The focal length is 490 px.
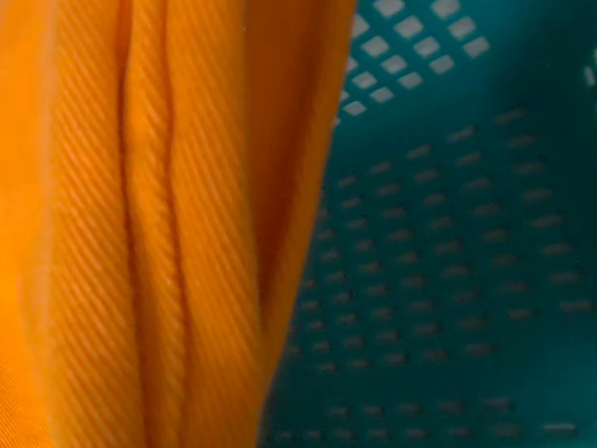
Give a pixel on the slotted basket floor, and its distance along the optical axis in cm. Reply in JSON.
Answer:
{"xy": [510, 412], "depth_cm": 20.6}

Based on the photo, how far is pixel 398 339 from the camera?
8.92 inches

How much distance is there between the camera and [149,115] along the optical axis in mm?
63

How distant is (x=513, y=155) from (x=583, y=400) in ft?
0.27

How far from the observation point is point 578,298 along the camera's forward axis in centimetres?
20.0

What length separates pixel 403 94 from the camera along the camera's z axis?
0.21 m

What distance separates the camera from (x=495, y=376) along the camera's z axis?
20.9cm

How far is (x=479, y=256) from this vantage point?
8.46 inches

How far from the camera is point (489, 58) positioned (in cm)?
19.8

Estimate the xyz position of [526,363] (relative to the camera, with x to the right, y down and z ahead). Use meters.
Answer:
(0.077, 0.047, 0.205)

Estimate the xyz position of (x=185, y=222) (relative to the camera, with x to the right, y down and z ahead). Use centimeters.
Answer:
(-1.5, 0.0, 6.2)

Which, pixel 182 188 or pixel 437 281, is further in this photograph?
pixel 437 281

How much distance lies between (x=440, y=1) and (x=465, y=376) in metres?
0.13

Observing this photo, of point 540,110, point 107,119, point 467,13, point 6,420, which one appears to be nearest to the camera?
point 107,119

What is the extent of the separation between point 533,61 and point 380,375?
12.3 cm

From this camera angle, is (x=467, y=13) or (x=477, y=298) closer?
(x=467, y=13)

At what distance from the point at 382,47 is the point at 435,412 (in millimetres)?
134

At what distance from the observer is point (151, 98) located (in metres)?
0.06
